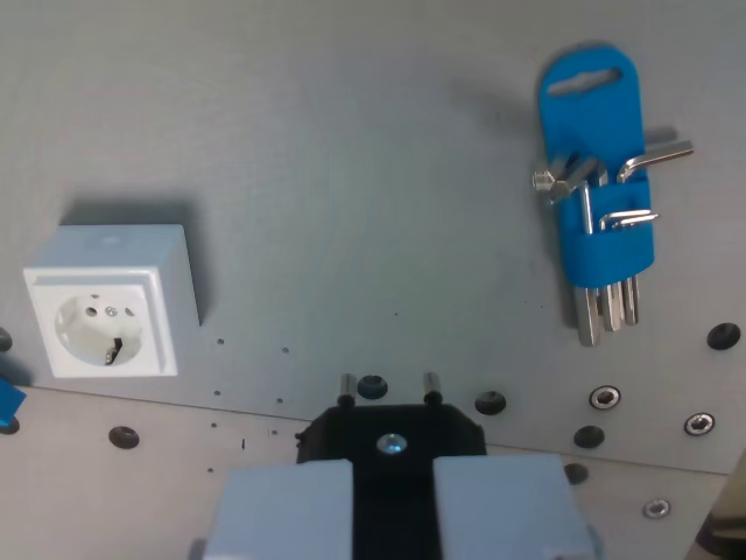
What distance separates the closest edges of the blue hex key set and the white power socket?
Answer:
Approximately 16.7 cm
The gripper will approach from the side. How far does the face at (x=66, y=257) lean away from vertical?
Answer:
Approximately 2 degrees
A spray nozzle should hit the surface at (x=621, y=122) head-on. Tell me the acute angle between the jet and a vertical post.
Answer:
Approximately 8 degrees
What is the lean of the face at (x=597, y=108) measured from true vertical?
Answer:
Approximately 82 degrees
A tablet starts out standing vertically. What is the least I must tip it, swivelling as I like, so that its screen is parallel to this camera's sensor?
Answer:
Approximately 61 degrees
